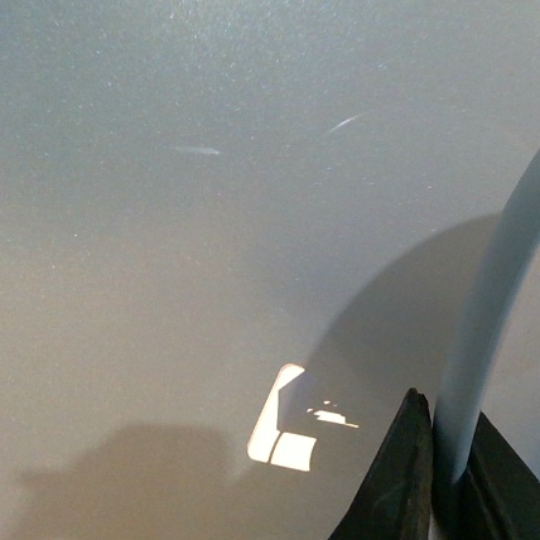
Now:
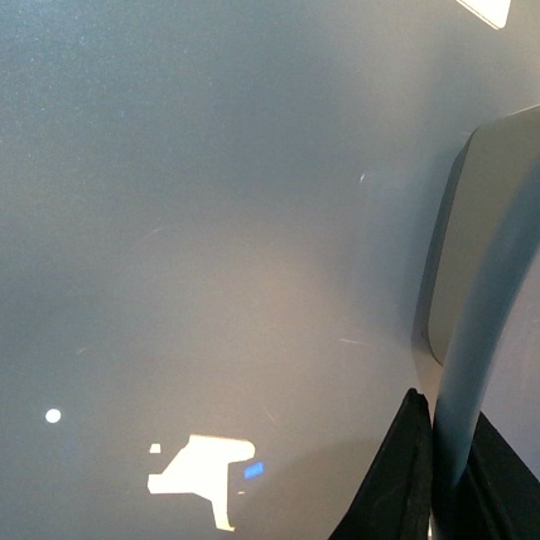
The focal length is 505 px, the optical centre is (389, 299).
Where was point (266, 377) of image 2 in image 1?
out of view
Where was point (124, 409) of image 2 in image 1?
hidden
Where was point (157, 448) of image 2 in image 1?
hidden
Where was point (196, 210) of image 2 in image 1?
out of view
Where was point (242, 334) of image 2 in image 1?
out of view
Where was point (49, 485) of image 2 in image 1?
out of view
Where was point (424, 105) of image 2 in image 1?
out of view
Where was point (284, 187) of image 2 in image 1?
out of view
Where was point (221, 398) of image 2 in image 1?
out of view
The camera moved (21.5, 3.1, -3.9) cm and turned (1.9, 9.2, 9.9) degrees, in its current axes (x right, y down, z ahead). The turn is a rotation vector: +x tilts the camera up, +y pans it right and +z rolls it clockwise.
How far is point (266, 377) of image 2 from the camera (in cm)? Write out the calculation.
Match in image 1: out of view, so can't triangulate
Depth by eye: about 39.0 cm
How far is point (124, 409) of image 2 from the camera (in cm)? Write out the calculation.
Match in image 1: hidden, so can't triangulate
Depth by eye: about 33.6 cm
